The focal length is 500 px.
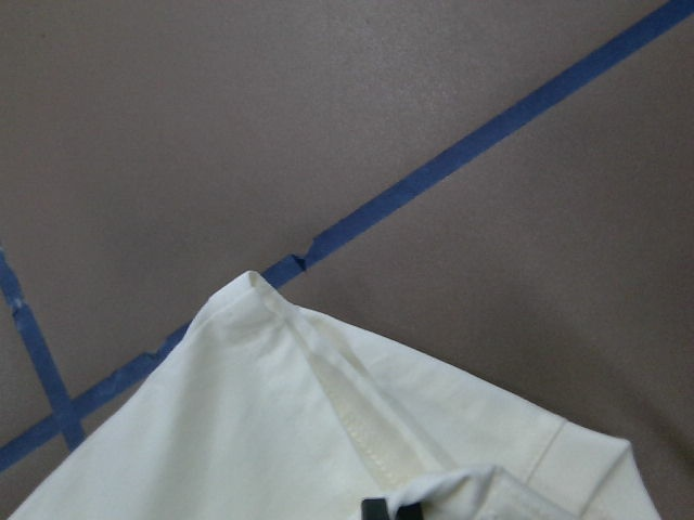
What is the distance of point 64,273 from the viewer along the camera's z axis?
23.9 cm

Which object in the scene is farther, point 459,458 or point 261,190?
point 261,190

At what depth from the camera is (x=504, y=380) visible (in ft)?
0.624

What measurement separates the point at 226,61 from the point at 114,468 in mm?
190

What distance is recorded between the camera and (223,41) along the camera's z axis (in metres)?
0.244

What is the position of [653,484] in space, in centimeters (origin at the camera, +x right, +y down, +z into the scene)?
(10.6, 7.9, 17.4)

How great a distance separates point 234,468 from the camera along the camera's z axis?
0.658 ft

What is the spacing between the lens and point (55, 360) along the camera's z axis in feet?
0.758

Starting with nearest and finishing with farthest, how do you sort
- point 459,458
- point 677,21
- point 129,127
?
1. point 459,458
2. point 677,21
3. point 129,127

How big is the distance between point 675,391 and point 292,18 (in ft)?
0.737

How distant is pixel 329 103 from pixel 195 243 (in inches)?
3.45

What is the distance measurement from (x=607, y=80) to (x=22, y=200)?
0.277m

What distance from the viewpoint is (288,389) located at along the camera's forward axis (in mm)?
199

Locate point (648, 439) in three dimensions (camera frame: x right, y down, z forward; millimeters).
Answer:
(107, 64, 177)

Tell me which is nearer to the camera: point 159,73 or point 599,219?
point 599,219

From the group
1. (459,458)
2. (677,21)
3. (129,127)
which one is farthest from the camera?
(129,127)

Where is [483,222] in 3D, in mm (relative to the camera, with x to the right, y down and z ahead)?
(55, -15, 203)

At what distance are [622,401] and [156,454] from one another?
18.1cm

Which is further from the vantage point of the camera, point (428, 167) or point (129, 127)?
point (129, 127)

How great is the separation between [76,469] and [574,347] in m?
0.209

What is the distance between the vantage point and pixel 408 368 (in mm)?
192

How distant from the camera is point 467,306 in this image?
199 mm

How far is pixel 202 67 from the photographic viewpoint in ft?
0.802
